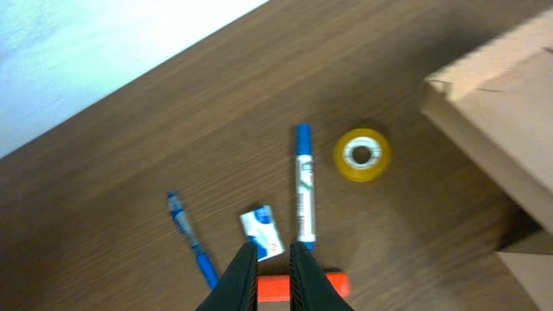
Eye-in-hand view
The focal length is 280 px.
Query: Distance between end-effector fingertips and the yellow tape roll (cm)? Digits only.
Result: 23.1
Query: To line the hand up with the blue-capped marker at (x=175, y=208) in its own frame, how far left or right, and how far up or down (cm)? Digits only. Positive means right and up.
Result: [-12.4, -13.5]
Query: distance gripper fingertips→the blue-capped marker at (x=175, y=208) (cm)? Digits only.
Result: 27.7
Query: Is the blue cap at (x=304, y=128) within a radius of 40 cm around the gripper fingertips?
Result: Yep.
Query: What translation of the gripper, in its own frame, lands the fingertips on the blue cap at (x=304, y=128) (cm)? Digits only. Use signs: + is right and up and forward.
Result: [3.2, -4.2, 23.6]
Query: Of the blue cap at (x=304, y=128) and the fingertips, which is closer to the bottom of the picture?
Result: The fingertips.
